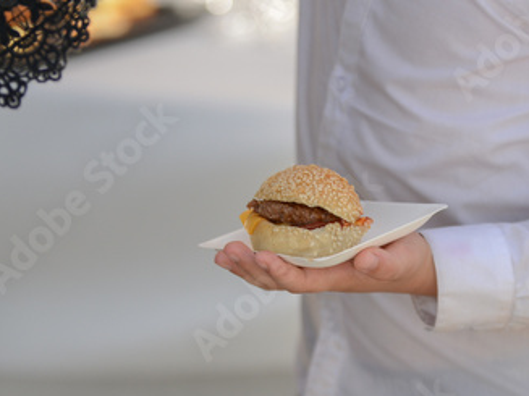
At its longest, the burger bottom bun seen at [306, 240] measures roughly 0.082 m.
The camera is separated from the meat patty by 1.078 m.
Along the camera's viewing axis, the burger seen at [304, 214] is 1.078 m out.
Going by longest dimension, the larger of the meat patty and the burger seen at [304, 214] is the burger.
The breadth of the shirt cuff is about 0.071 m.
